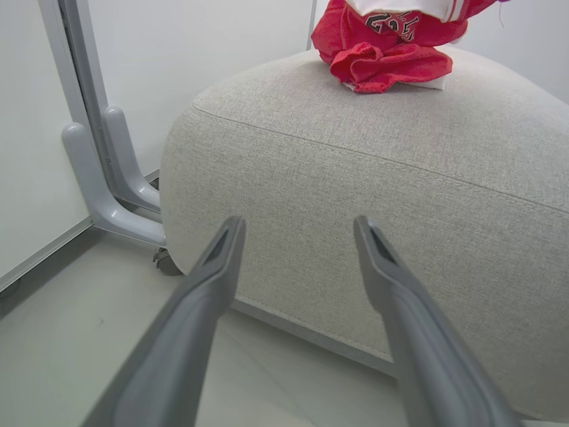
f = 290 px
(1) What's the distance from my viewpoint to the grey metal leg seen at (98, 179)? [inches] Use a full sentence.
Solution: The grey metal leg seen at (98, 179) sits 20.3 in from the camera.
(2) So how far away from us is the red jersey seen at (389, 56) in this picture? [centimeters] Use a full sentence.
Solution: The red jersey seen at (389, 56) has a depth from the camera of 27.2 cm.
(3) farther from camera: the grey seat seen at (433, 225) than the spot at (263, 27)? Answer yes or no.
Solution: No.
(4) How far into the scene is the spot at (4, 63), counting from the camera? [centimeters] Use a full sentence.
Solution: The depth of the spot at (4, 63) is 34.4 cm.
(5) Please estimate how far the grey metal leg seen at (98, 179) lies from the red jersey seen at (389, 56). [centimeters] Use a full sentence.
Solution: As the crow flies, the grey metal leg seen at (98, 179) to the red jersey seen at (389, 56) is 49.7 cm.
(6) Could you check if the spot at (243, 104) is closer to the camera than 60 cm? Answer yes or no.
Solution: Yes.
